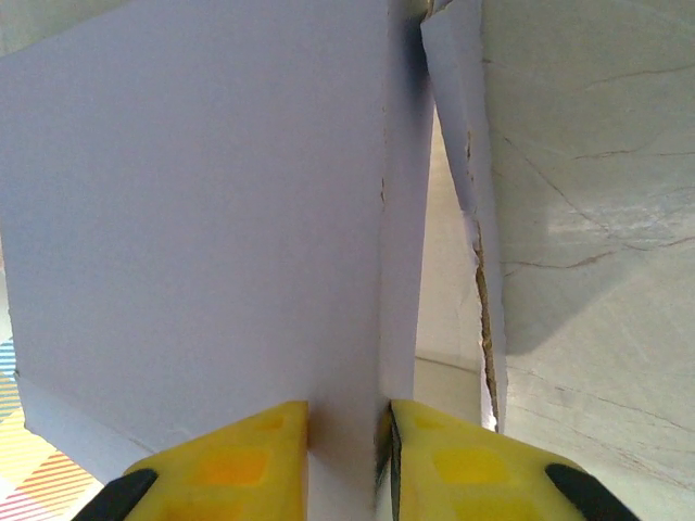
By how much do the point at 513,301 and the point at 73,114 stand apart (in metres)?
0.15

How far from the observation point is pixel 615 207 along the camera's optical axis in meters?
0.10

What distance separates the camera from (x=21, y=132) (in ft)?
0.51

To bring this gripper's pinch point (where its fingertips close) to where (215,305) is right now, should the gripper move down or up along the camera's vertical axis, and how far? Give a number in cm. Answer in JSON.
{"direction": "up", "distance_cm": 2.4}

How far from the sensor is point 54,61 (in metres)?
0.14

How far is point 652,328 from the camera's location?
0.12m

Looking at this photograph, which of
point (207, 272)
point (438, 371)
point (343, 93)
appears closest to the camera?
point (343, 93)

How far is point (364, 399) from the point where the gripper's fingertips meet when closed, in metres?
0.01

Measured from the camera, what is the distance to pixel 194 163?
0.10m

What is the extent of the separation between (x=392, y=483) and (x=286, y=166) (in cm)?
6.9

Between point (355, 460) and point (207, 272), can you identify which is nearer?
point (355, 460)

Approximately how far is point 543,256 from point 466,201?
0.04m

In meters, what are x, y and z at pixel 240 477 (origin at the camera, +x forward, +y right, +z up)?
(0.065, -0.016, -0.033)

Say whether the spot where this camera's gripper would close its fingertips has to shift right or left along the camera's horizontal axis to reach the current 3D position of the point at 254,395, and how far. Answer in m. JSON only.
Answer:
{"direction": "left", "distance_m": 0.023}

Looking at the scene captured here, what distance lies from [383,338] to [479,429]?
0.02m

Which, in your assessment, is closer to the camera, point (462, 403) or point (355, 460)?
point (355, 460)

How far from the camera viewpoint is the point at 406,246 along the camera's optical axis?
89 millimetres

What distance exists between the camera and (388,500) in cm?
9.1

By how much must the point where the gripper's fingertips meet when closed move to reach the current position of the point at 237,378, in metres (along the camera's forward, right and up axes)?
(0.012, -0.027, 0.006)

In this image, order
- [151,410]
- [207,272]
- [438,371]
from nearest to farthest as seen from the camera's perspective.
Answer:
[207,272], [151,410], [438,371]

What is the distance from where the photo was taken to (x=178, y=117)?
105mm

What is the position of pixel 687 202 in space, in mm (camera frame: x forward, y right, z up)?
(95, 78, 13)

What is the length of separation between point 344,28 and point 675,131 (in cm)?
7.2

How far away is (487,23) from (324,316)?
0.242ft

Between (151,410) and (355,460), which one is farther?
(151,410)

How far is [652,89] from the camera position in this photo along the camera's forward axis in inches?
3.38

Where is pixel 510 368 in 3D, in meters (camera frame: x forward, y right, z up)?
(0.160, 0.063, -0.040)
